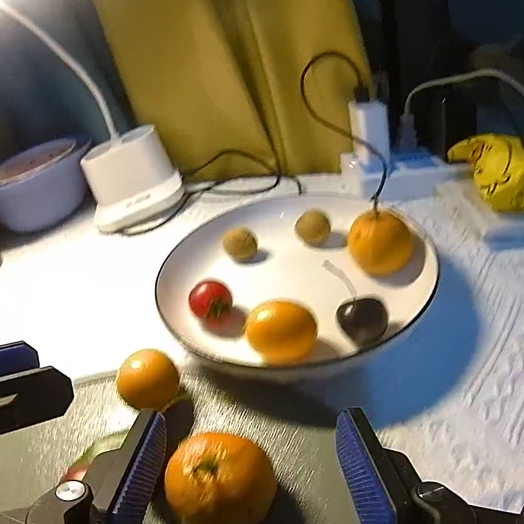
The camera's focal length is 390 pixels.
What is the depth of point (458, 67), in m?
0.32
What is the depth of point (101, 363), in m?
0.24
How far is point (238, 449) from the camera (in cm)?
13.9
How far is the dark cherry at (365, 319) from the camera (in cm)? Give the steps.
True span ≈ 2.6 cm
Opposite edges: (343, 332), (386, 307)
Span in the image = √((386 - 343)² + (332 - 307)²) = 50 px
Distance = focal length × true span / span in the image = 390 × 2.6 / 50 = 20.3 cm
